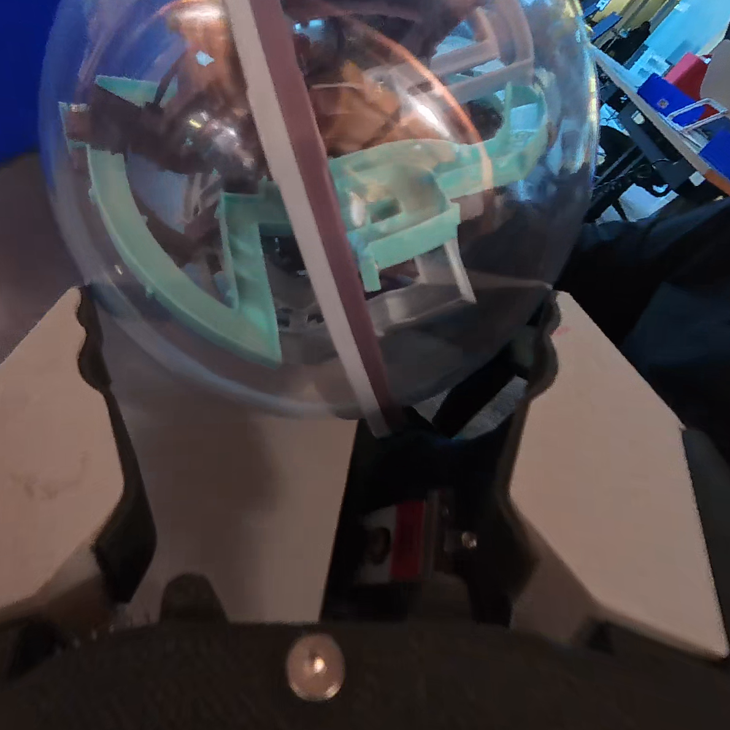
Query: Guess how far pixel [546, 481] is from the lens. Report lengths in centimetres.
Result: 7.8 cm
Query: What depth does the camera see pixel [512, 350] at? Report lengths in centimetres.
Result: 49.5 cm
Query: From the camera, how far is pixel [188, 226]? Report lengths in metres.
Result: 0.097 m
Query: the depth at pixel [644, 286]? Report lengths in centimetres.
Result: 39.6 cm
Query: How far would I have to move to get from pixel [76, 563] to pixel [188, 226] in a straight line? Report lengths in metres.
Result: 0.064 m
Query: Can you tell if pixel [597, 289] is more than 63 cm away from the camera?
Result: Nope
